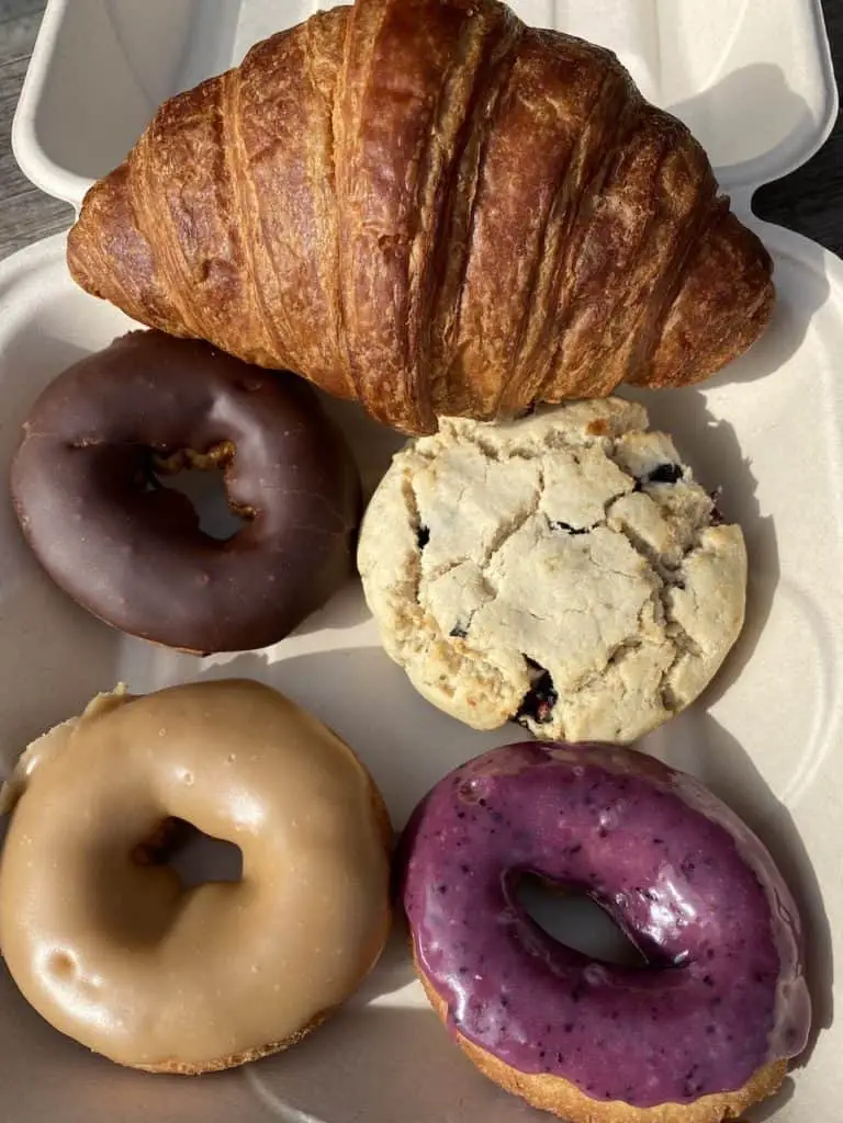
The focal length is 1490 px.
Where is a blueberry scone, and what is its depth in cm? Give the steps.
Location: (553, 574)
Edge pixels: (364, 526), (742, 617)
Size in the image = √((742 - 364)² + (617 - 526)²) = 389 px
Physical size ≈ 8.8 cm
Distance from the camera = focal length × physical size / size in the image = 1490 × 8.8 / 389 = 33.7 cm
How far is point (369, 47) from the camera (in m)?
0.298
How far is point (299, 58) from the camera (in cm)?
30.7
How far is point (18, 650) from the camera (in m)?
0.343
